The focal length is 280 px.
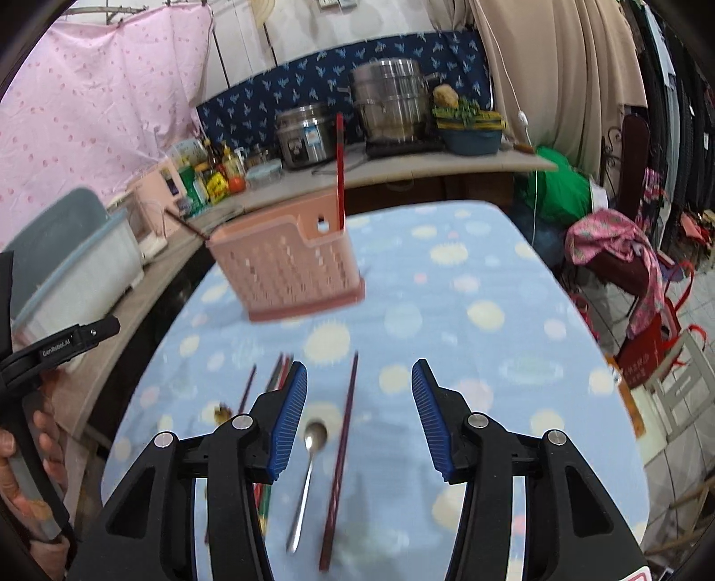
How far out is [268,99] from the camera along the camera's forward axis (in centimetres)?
101.9

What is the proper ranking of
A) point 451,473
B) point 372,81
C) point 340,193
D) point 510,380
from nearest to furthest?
point 451,473 → point 510,380 → point 340,193 → point 372,81

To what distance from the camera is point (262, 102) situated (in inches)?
40.35

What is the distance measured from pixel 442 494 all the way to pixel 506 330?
195mm

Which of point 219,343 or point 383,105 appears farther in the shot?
point 383,105

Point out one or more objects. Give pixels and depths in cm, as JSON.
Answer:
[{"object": "silver spoon", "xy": [306, 482], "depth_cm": 21.3}, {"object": "red chopstick", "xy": [341, 169], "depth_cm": 31.2}, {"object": "dark chopstick", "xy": [341, 456], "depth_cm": 22.9}]

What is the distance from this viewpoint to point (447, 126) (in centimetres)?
72.7

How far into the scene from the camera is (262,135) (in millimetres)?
1163

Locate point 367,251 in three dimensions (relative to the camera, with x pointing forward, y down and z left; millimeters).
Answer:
(482, -85, -15)

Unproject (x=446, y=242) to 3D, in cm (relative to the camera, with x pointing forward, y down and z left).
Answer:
(45.3, -10.1, -15.0)

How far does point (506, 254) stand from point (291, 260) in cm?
32.4

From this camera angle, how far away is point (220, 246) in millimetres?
323

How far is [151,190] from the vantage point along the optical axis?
2.118 feet

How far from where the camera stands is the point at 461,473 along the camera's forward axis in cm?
6.3

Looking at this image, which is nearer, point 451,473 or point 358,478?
point 451,473

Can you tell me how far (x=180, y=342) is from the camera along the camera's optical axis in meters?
0.418

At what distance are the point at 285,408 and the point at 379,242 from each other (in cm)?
44.3

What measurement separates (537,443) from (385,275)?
358 mm
